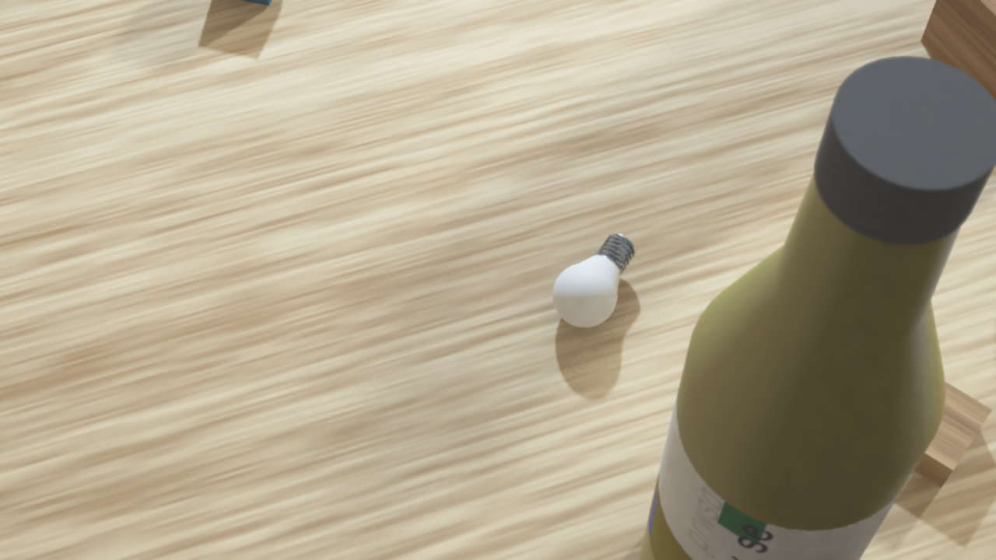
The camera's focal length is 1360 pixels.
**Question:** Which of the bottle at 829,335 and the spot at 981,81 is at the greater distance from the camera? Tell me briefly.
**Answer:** That's the spot at 981,81.

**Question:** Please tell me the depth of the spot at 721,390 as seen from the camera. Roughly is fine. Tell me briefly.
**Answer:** About 30cm from the camera.

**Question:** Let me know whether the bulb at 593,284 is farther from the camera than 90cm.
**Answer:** No

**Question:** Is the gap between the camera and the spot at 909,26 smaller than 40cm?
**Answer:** No

